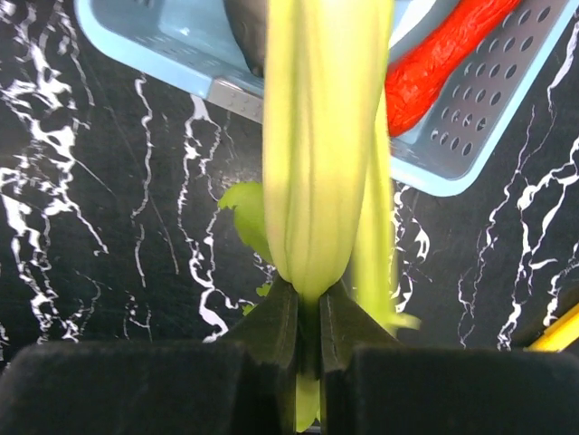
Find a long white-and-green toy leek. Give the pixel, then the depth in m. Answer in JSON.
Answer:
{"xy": [320, 136], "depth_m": 0.094}

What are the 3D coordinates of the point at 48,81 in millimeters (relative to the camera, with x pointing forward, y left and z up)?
(269, 159, 90)

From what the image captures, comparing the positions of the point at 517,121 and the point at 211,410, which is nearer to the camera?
the point at 211,410

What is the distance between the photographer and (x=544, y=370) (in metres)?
0.031

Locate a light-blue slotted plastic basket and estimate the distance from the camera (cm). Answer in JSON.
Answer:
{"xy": [474, 118], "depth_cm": 21.6}

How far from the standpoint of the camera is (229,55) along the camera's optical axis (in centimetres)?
25.7

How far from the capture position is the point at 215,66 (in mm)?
224

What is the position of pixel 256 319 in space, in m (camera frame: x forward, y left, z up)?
(0.092, 0.008, -0.024)

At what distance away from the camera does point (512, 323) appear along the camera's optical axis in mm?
339

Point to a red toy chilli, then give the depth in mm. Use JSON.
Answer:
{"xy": [447, 54], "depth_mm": 218}

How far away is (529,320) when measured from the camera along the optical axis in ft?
1.108

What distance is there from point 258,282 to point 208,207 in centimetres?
7.4

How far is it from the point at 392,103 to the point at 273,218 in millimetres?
161

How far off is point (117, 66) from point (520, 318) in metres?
0.380

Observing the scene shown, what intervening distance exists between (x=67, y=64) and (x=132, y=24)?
0.087 metres

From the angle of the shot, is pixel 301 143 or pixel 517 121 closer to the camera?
pixel 301 143

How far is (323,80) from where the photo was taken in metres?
0.089

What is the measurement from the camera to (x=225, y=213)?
0.302 meters

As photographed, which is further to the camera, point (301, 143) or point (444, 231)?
point (444, 231)

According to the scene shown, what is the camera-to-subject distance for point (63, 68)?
266 millimetres
